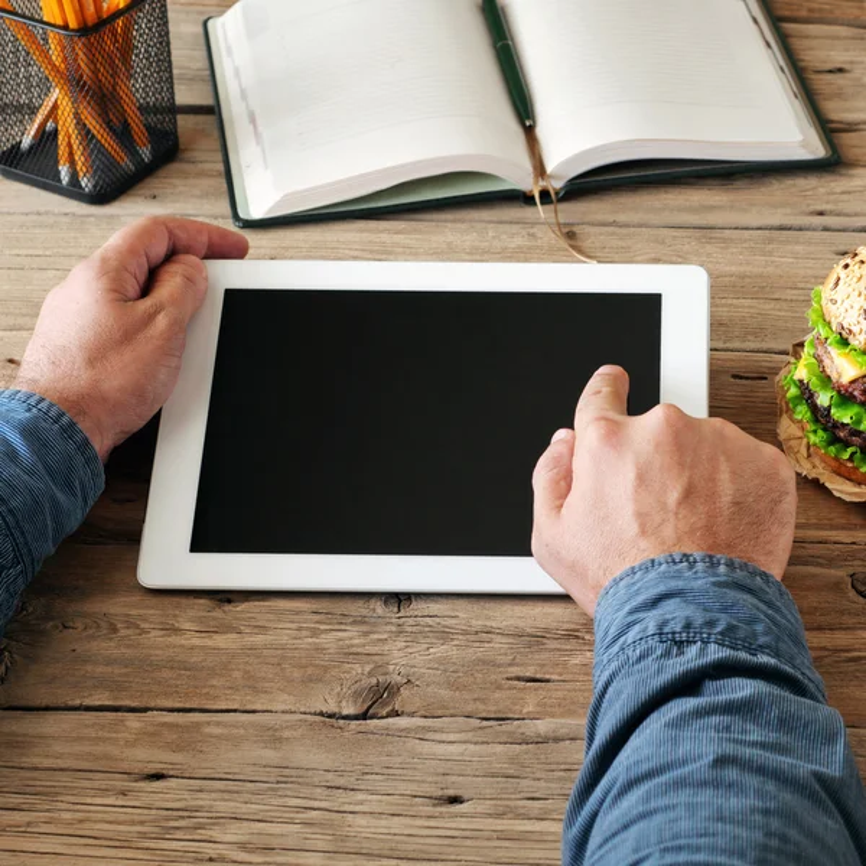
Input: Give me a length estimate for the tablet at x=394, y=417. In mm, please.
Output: 266 millimeters.
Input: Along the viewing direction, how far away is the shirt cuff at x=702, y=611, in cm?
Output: 63.0 centimeters.
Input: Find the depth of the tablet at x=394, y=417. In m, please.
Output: 0.755 meters.
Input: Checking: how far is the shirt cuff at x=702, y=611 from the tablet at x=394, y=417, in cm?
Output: 18.7 centimeters.
